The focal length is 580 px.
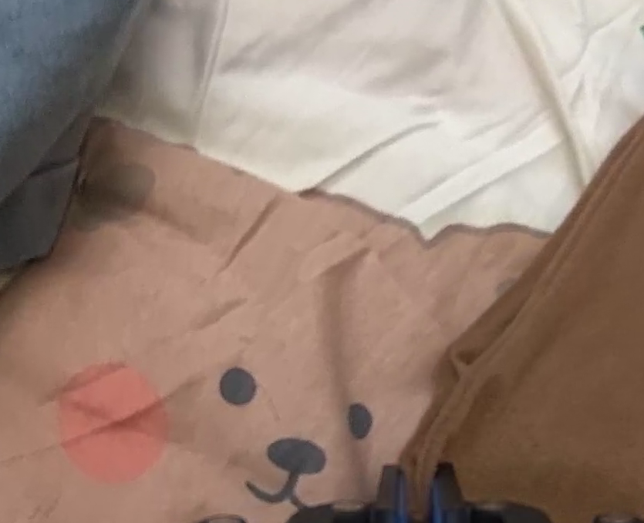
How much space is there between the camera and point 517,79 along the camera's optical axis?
23.0 centimetres

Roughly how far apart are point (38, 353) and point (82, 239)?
0.132 feet

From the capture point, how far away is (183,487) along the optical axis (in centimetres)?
16.1

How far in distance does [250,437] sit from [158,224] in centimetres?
7.6

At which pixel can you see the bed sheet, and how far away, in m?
[419, 72], 0.221 m

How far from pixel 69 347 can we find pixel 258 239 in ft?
0.233

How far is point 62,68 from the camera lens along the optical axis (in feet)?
0.460

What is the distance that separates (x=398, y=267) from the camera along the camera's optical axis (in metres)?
0.196

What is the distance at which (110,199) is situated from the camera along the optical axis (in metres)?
0.187

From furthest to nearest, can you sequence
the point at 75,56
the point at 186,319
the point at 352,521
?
1. the point at 186,319
2. the point at 75,56
3. the point at 352,521

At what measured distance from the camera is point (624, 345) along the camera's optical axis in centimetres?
19.0

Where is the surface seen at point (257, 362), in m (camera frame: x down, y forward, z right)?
(0.030, 0.172, -0.020)

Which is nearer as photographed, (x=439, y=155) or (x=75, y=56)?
(x=75, y=56)

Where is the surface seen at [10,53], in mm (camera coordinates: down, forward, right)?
(-58, 132, -87)

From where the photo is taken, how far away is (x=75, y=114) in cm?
16.0

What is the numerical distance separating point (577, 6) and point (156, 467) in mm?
282

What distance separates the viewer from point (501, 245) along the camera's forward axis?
0.207m

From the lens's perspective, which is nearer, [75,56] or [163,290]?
[75,56]
